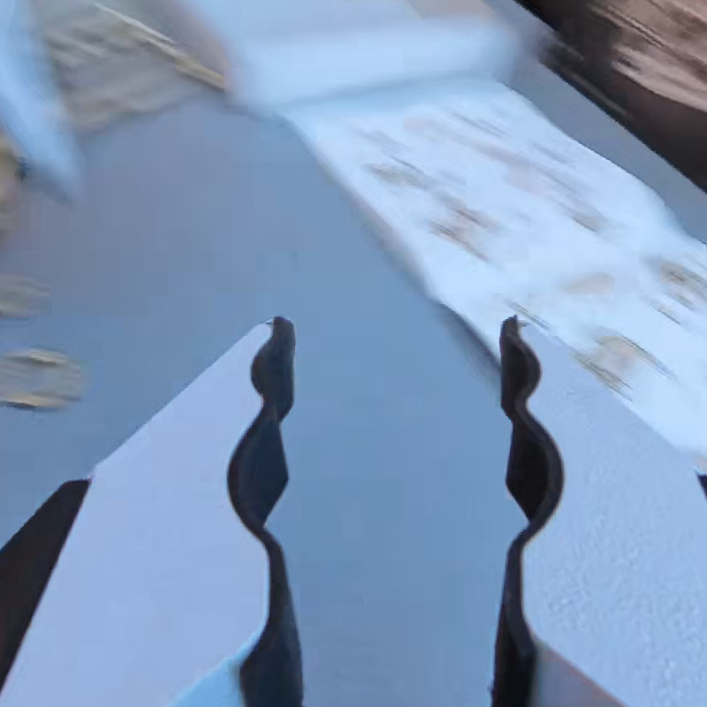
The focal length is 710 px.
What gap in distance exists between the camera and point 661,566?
7.6 centimetres

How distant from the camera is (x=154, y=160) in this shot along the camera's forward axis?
361 millimetres

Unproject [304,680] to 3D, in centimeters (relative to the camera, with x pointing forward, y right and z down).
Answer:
(20.0, -1.3, 9.5)

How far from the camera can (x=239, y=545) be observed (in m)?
0.083

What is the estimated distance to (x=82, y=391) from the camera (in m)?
0.263

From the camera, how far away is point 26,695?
68mm

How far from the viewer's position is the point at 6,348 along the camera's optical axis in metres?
0.274

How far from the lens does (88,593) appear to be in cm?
7.8

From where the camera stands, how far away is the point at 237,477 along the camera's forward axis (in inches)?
3.71

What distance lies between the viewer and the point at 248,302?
301 millimetres
